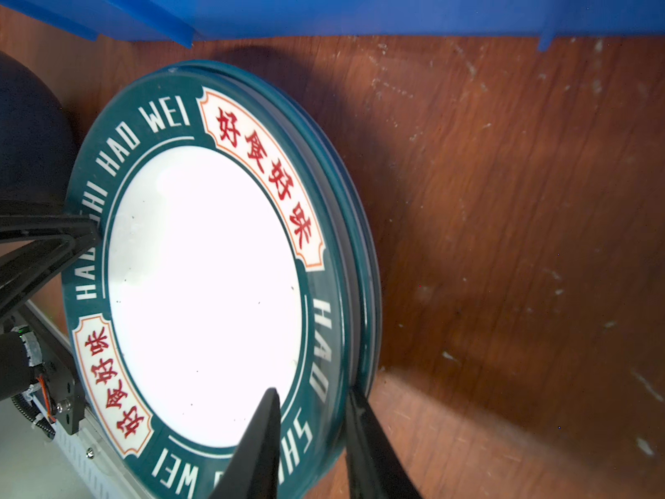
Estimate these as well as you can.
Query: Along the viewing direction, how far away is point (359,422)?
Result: about 3.0 in
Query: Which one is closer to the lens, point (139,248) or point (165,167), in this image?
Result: point (165,167)
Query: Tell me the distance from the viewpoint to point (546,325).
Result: about 4.0 in
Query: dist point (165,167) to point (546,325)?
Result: about 6.9 in
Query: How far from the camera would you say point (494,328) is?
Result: about 4.2 in
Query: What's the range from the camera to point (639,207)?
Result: about 3.5 in
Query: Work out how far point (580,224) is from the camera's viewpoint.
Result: about 3.7 in
